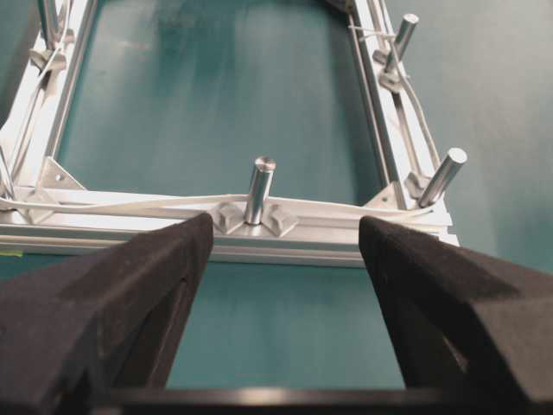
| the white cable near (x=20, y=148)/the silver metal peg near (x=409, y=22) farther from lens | The silver metal peg |
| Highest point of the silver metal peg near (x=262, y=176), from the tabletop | 3 inches |
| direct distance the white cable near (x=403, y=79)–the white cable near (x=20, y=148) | 12 inches |
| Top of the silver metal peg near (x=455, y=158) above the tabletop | 3 inches |
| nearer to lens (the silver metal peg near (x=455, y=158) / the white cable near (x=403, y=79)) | The silver metal peg |
